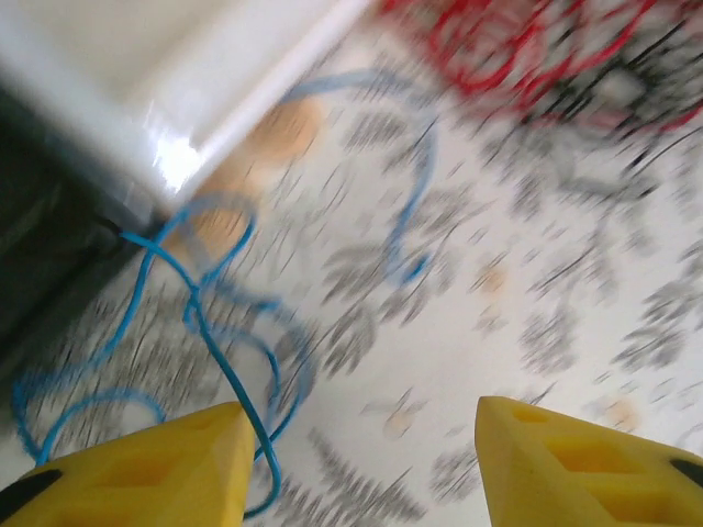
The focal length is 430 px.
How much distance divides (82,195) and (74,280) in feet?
0.090

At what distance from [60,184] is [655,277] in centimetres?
21.0

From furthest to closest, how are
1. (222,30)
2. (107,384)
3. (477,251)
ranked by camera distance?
(477,251) > (107,384) > (222,30)

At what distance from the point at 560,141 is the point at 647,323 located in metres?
0.082

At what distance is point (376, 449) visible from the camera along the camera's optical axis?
14.8 cm

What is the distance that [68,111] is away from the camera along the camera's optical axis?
0.097 metres

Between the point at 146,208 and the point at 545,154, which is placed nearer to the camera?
the point at 146,208

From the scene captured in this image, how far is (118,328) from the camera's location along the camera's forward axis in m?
0.139

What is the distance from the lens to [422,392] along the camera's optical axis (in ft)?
0.503

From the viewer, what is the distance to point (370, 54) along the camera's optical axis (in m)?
0.166

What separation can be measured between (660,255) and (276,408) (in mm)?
166

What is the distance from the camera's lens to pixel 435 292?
15.9cm

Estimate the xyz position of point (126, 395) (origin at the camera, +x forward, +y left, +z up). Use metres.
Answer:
(0.137, 0.074, -0.043)

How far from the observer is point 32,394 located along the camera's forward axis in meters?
0.133

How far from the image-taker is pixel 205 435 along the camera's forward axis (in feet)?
0.248

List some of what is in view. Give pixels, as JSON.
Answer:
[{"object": "blue cable", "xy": [213, 351]}]

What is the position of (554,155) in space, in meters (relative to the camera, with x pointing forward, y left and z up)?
(0.175, -0.082, 0.045)

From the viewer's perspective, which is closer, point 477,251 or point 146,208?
point 146,208
